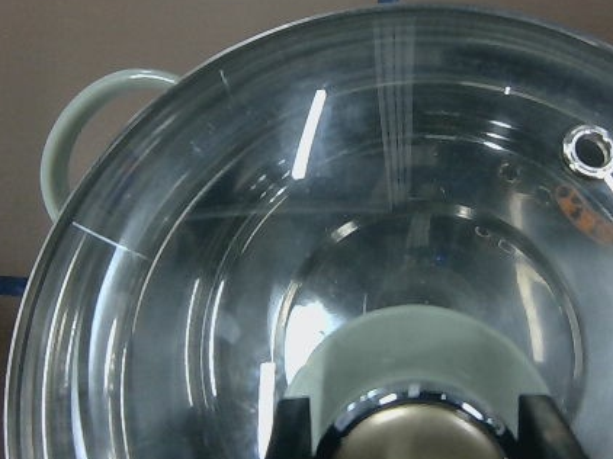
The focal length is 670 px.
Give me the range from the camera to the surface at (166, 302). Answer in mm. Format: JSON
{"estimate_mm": 243}
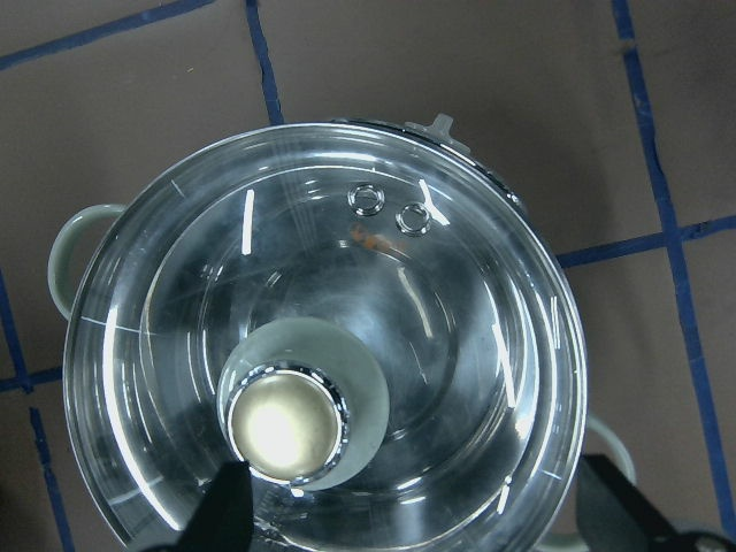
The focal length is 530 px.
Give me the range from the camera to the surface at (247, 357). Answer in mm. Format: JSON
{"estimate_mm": 211}
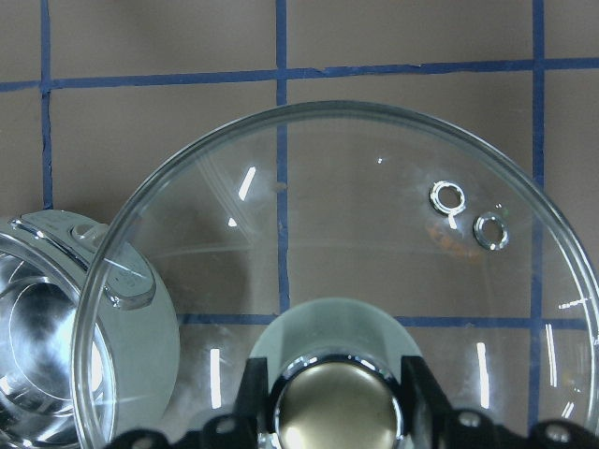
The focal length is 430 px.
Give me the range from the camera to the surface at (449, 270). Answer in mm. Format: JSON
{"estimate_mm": 404}
